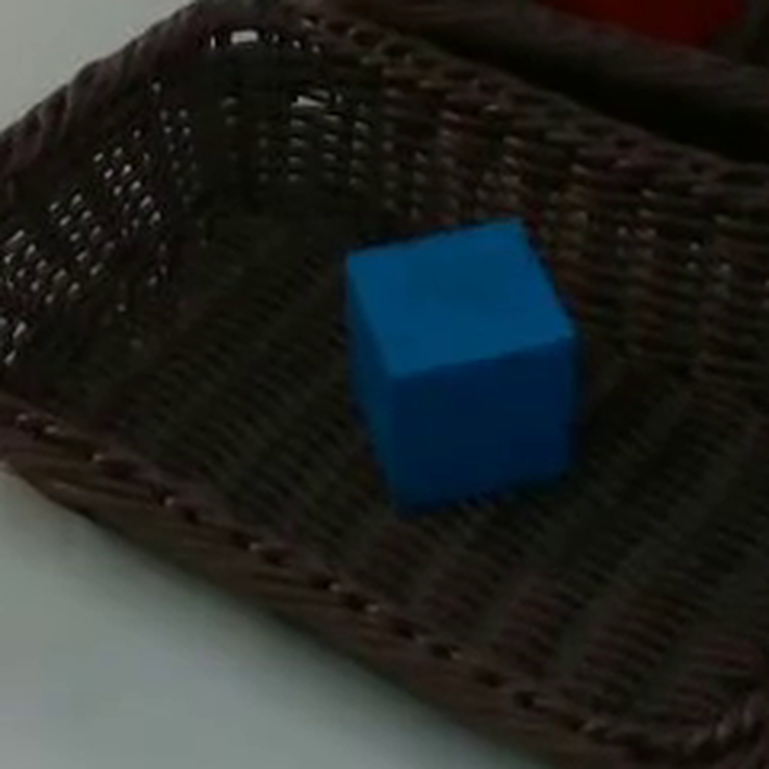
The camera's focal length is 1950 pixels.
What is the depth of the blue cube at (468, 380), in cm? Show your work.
Actual span ≈ 7.0 cm
Opposite edges: (436, 233), (494, 493)
Span in the image = √((494 - 436)² + (493 - 233)²) = 266 px
Depth = focal length · actual span / span in the image = 1950 · 7.0 / 266 = 51.3 cm
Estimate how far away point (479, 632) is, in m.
0.492
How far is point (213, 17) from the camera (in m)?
0.592
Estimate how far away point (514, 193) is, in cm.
56.5
